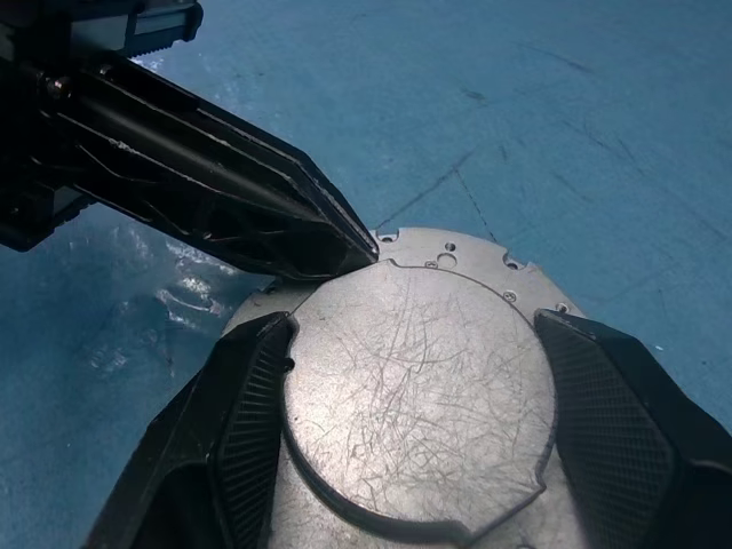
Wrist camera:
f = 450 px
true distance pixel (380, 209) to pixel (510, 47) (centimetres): 14.7
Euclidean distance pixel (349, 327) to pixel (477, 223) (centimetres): 10.2
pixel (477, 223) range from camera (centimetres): 18.0
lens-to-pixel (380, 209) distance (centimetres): 18.3
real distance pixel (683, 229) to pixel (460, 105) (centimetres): 11.3
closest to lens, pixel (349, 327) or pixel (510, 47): pixel (349, 327)
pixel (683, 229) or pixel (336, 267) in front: pixel (336, 267)
